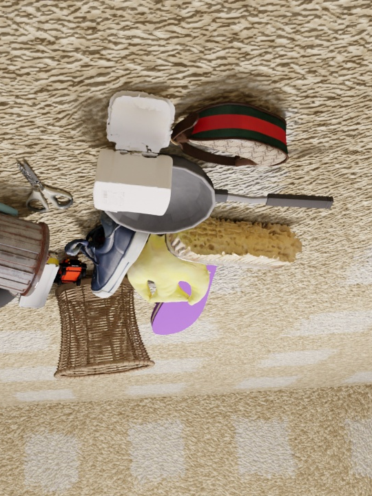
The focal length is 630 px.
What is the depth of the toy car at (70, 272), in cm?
131.8
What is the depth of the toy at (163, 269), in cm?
122.6
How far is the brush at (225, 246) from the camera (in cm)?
118.4
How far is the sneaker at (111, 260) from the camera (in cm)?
119.5
